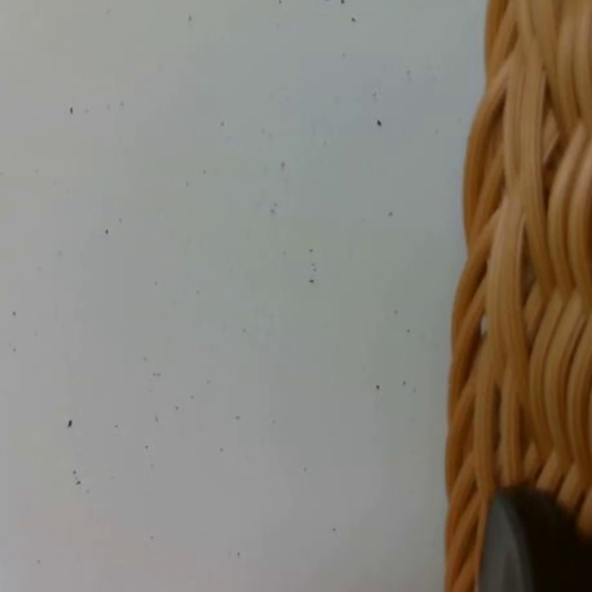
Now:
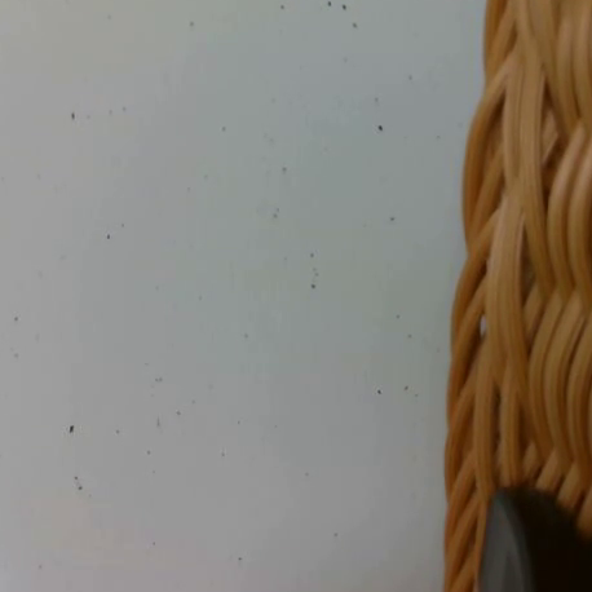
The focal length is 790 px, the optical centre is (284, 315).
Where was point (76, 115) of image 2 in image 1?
[74, 110]
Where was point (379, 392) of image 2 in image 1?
[378, 389]
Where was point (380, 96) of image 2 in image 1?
[380, 92]
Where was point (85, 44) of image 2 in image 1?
[84, 39]
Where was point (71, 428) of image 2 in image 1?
[69, 423]
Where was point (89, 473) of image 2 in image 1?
[88, 469]
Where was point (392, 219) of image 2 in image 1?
[392, 215]
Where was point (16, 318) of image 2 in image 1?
[14, 314]
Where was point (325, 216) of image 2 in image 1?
[324, 212]
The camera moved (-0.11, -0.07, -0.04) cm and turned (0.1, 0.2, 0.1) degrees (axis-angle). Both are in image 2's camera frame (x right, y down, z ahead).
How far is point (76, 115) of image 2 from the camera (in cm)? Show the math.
Match in image 1: (74, 110)
Lens distortion: small
With the camera's turn undone = (74, 110) rotated by (-0.1, -0.2, -0.1) degrees = (71, 112)
Shift in x = 71 - 76 = -5 px, too small to triangulate
Estimated depth: about 18.2 cm
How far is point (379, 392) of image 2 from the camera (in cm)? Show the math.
Match in image 1: (378, 389)
Lens distortion: small
With the camera's turn undone = (378, 389) rotated by (-0.1, -0.2, -0.1) degrees = (375, 390)
Shift in x = 375 - 379 = -4 px, too small to triangulate
Estimated depth: about 22.8 cm
